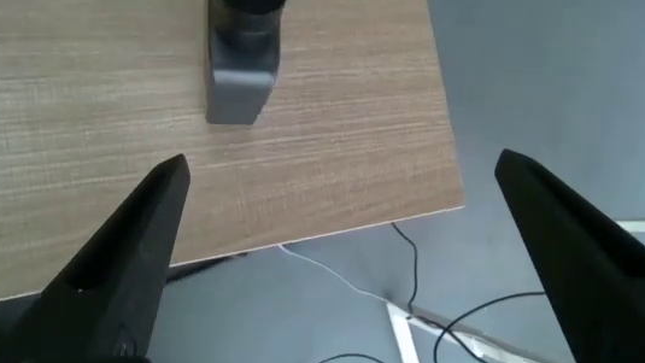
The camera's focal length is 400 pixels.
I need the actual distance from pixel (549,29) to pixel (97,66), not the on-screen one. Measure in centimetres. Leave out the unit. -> 151.4
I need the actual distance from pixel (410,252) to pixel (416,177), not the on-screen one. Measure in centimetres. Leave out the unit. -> 82.4
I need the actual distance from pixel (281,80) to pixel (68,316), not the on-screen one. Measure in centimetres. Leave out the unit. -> 27.2
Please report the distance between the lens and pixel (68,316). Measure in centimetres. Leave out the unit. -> 6.5
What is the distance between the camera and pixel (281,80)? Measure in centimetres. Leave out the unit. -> 31.6
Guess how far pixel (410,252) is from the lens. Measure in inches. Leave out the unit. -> 44.2
